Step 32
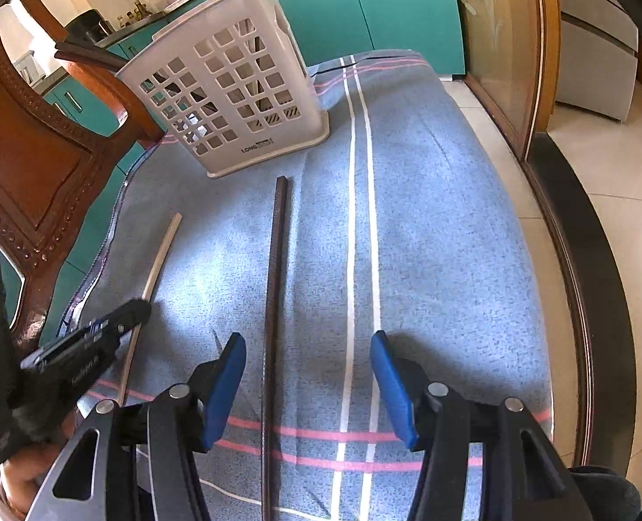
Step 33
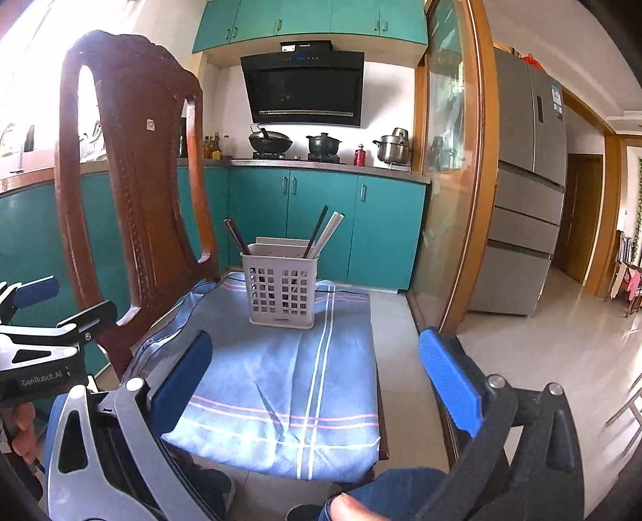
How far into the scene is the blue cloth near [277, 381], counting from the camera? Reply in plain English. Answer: Depth: 34.7 cm.
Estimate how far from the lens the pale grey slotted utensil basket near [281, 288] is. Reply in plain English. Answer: The depth is 46.1 cm.
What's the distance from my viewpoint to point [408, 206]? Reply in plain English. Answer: I'd estimate 140.9 cm.
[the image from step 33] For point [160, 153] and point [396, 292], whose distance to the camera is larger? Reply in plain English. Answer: The farther one is point [396, 292].
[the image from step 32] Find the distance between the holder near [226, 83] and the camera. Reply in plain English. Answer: The depth is 17.4 cm.
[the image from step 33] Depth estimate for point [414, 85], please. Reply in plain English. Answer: About 157.1 cm from the camera.
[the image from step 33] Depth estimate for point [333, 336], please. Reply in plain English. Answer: Point [333, 336] sits about 45.3 cm away.
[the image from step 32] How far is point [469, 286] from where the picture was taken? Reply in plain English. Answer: Roughly 11.2 cm from the viewpoint.
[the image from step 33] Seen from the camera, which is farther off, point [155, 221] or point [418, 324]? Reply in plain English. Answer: Point [418, 324] is the farther one.
